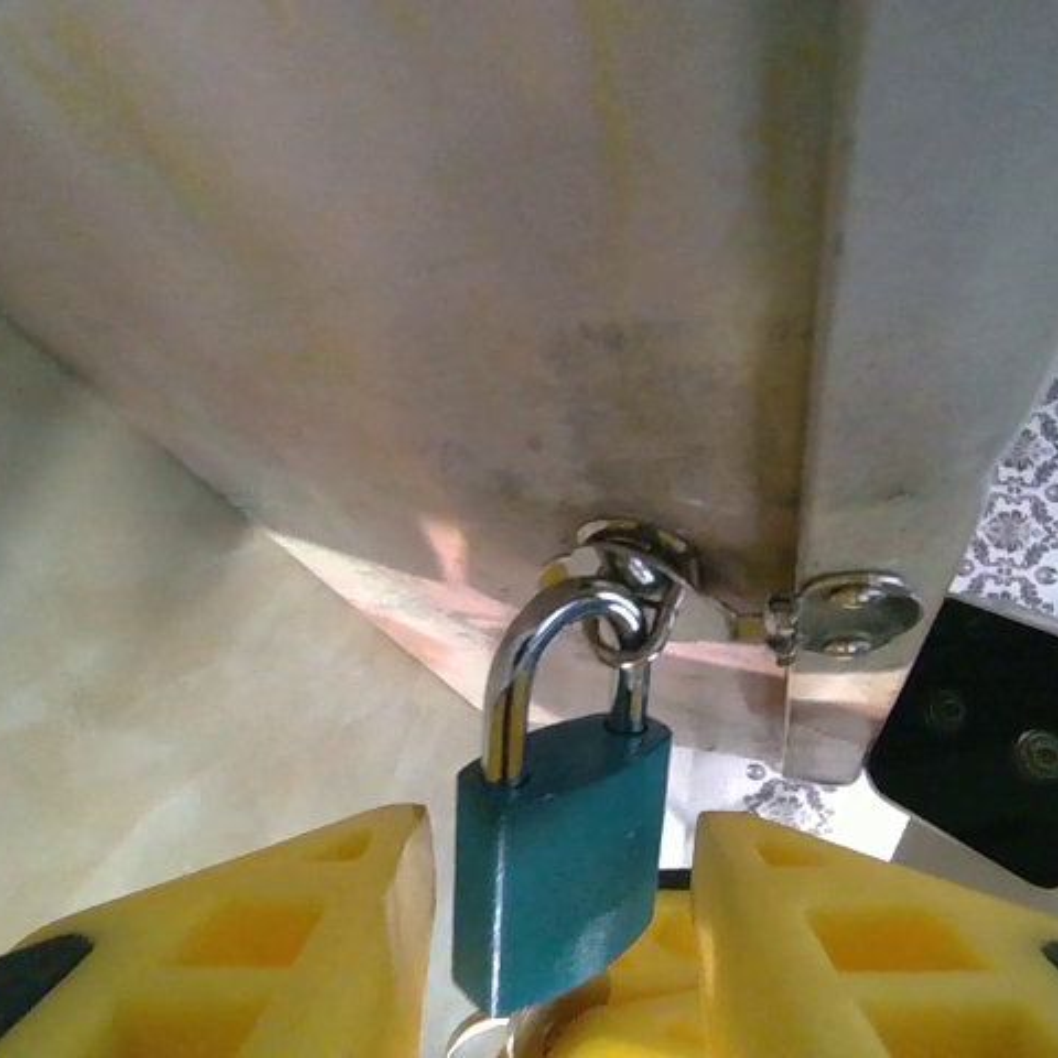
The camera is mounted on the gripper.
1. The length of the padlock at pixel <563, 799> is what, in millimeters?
44 mm
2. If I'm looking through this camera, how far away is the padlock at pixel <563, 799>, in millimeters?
86 mm
